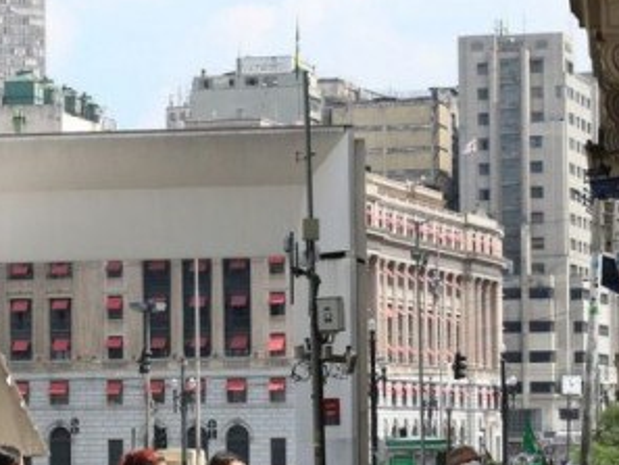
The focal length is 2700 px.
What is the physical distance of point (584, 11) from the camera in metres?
30.0

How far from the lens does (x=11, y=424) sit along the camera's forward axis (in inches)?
2110

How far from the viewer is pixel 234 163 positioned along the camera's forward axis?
4529 centimetres

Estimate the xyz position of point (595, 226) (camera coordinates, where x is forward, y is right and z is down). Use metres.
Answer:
(14.89, 1.57, -0.03)

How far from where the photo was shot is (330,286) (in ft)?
140

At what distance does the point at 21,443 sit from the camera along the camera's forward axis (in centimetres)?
5462

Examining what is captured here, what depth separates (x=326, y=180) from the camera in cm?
4357

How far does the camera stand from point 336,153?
4349cm

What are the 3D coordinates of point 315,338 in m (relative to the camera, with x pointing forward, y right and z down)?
(37.02, 0.09, 1.46)

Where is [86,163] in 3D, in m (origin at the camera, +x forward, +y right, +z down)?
(45.75, -3.79, -1.17)

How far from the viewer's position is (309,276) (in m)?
40.1

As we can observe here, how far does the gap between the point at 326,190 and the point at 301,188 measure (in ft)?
5.55

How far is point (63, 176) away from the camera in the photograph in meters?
45.9
